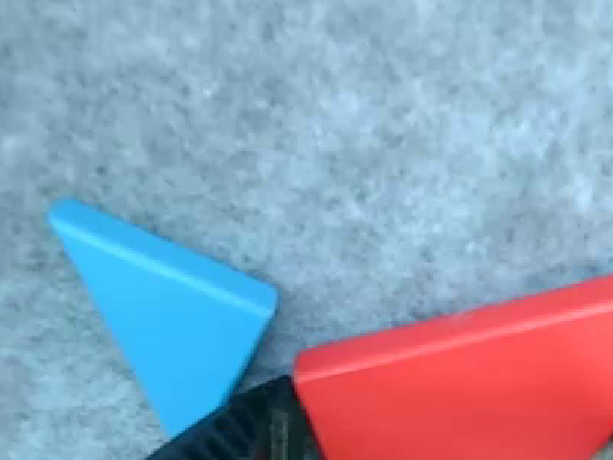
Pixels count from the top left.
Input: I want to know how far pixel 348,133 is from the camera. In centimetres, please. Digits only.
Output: 9.7
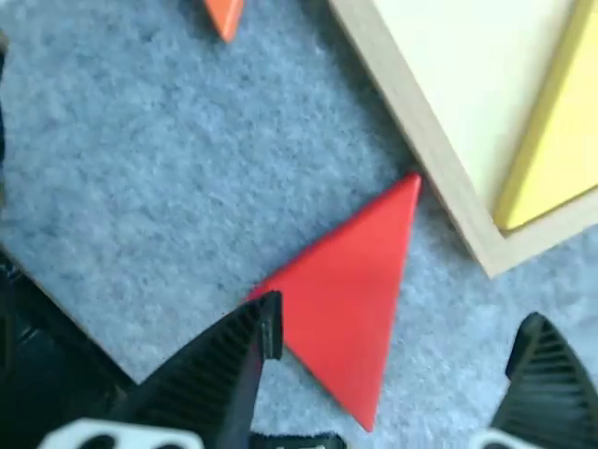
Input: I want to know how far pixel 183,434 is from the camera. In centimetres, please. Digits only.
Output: 7.3
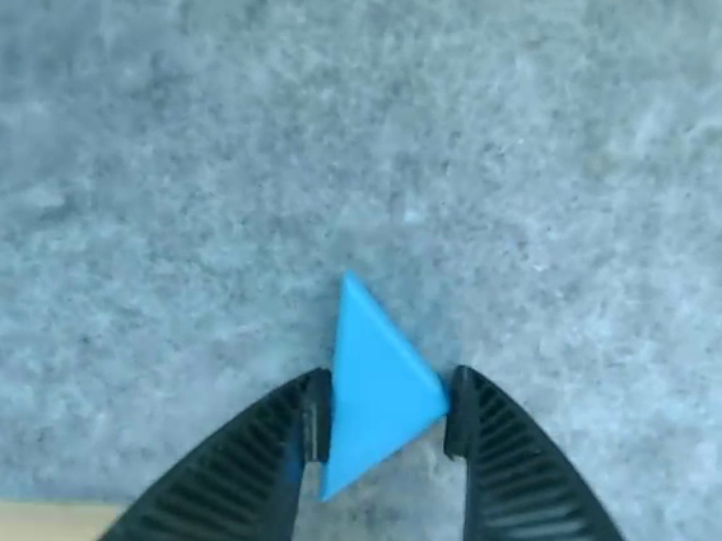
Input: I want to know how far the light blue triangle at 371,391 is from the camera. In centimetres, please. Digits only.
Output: 11.1
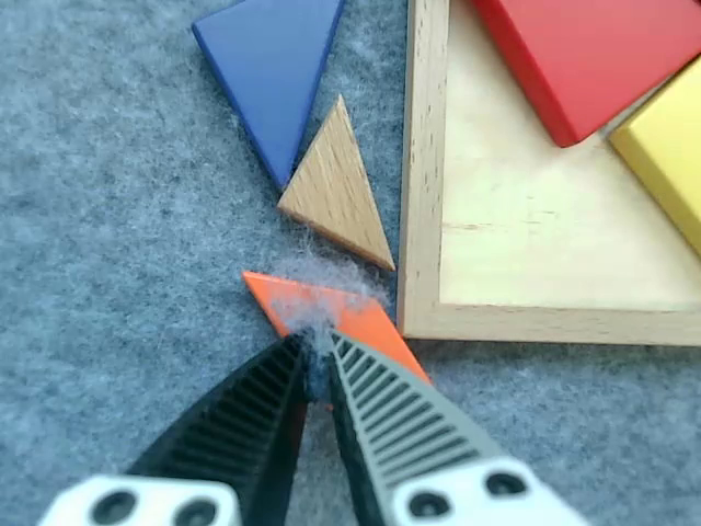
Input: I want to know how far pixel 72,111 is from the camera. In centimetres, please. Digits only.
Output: 12.7
